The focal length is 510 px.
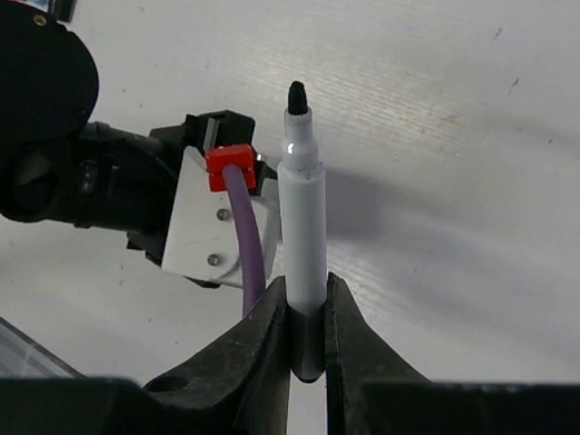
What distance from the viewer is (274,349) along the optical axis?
3.59 inches

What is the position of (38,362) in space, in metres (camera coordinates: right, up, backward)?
(-0.265, -0.153, -0.549)

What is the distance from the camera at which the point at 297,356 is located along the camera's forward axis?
0.119 metres

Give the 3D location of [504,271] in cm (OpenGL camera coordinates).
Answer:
(14.2, -3.6, -32.5)

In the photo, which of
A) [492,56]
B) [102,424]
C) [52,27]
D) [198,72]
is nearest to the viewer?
[102,424]

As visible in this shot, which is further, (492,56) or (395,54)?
(395,54)

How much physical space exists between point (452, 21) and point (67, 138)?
0.261 meters

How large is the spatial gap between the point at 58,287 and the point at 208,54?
28.4 cm

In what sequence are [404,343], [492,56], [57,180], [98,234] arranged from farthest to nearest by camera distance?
1. [98,234]
2. [404,343]
3. [492,56]
4. [57,180]

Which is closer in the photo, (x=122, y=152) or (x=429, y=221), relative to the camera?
(x=122, y=152)

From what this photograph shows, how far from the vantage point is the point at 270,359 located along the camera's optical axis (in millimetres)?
86

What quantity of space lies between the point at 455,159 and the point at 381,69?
0.086 metres

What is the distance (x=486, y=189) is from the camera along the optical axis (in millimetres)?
331

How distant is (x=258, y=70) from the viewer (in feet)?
1.361

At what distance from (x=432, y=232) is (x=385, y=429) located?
330 millimetres

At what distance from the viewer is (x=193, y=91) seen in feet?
1.467

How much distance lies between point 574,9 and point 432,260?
18.3 centimetres

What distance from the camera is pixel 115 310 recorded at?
0.495 metres

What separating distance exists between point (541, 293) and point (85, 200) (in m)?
0.277

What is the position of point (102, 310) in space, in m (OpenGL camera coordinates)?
(-0.181, -0.090, -0.504)

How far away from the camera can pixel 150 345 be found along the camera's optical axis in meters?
0.475

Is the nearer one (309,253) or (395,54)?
(309,253)

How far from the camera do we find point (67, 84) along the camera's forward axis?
201 millimetres
